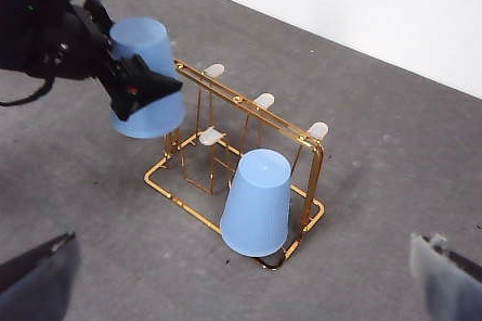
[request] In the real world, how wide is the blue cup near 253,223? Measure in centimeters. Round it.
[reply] 7
